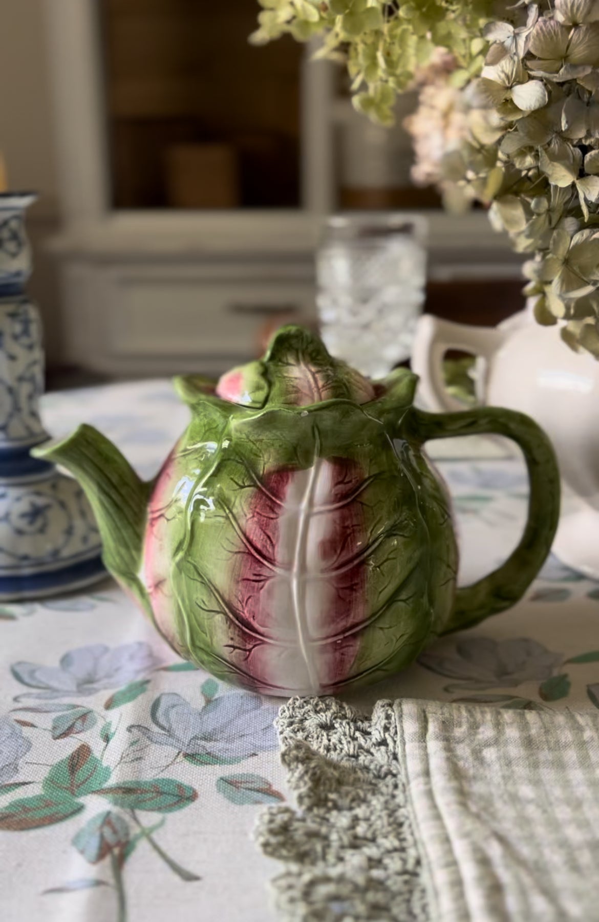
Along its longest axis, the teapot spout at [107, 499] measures 9.1 centimeters.
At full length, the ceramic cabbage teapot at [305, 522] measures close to 23.4 centimeters.
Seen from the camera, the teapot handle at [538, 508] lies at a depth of 71.6 centimeters.
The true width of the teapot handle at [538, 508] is 7.7 centimeters.
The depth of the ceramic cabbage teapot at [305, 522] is 62.5 centimeters.
